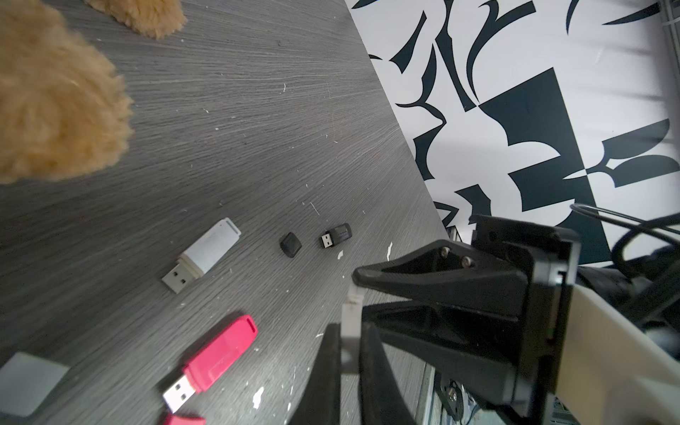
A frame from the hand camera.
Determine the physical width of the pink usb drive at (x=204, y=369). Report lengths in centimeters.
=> 2 centimeters
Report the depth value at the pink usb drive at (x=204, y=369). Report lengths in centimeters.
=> Close to 14 centimeters.
